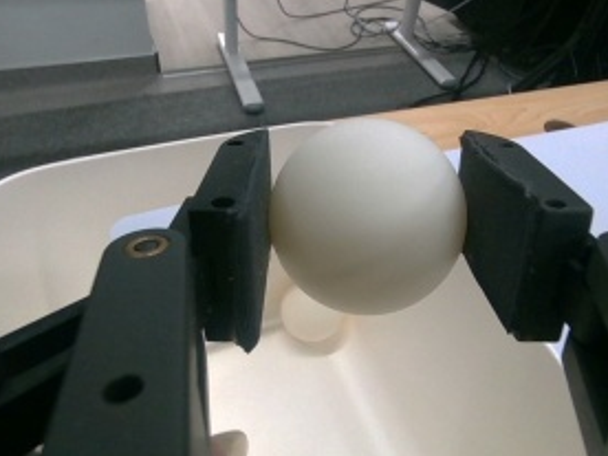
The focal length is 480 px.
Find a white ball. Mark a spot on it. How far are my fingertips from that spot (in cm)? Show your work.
Where the fingertips would meet: pixel (355, 190), depth ≈ 10.8 cm
White ball: pixel (368, 194), depth ≈ 10.2 cm
Ahead = object depth − fingertip depth = 10.2 − 10.8 = -0.6 cm
Right of the fingertips ≈ 0.3 cm
Down from the fingertips ≈ 0.1 cm
Straight-line distance = √(ahead² + right² + down²) = √((-0.6)² + 0.3² + 0.1²) = 0.7 cm
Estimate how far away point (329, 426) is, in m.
0.277
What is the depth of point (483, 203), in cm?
10.1
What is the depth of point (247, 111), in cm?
162.6
